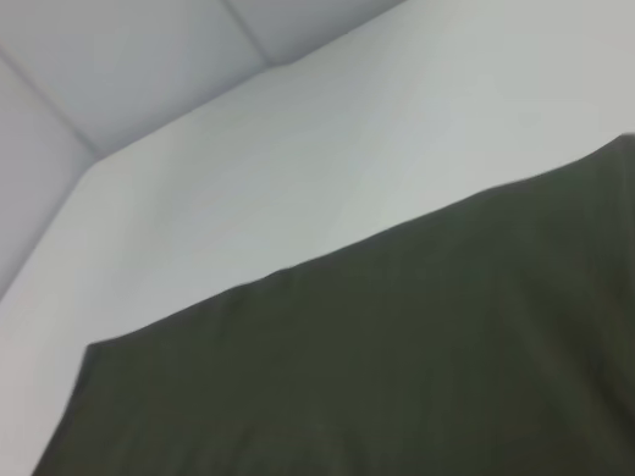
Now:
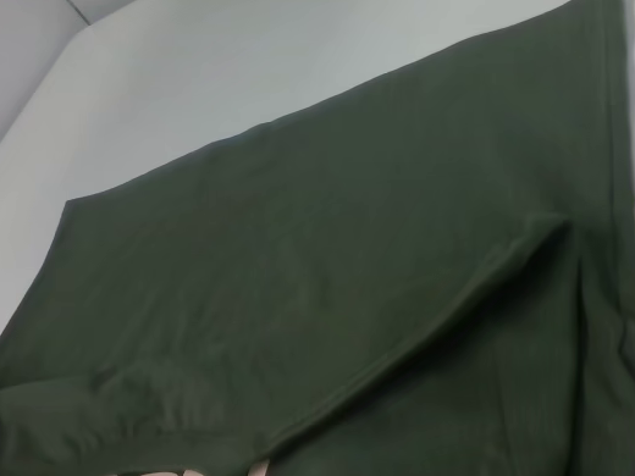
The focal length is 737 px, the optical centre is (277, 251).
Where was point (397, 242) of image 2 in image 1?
[439, 411]
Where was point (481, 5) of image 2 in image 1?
[498, 154]
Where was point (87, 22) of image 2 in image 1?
[100, 156]
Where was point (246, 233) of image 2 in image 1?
[275, 392]
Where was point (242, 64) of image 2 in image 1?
[258, 204]
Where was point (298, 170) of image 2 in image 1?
[325, 323]
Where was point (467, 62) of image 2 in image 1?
[490, 214]
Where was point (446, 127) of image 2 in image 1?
[477, 283]
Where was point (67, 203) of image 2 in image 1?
[87, 347]
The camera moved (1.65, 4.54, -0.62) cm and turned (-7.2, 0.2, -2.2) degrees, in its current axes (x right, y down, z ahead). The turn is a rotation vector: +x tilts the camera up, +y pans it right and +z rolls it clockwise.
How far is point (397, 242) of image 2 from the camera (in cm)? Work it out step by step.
In image 1: (439, 411)
Lens distortion: small
Without the rotation = (439, 411) rotated by (7.2, -0.2, 2.2) degrees = (429, 322)
Disparity in y = 322 - 242 = 80 px
Pixels from centre = 322 - 251 = 71 px
Depth = (focal length * move down - pixels from centre * move ahead) / disparity = (737 * 4.54 - 71 * (-0.62)) / 80 = (3345.98 - (-44.02)) / 80 = 3390 / 80 = 42.4 cm
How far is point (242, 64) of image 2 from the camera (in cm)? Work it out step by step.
In image 1: (258, 204)
Lens distortion: small
Without the rotation = (258, 204) rotated by (7.2, -0.2, 2.2) degrees = (259, 109)
Disparity in y = 109 - 64 = 45 px
Pixels from centre = 109 - 251 = -142 px
Depth = (focal length * move down - pixels from centre * move ahead) / disparity = (737 * 4.54 - (-142) * (-0.62)) / 45 = (3345.98 - 88.04) / 45 = 3257.94 / 45 = 72.4 cm
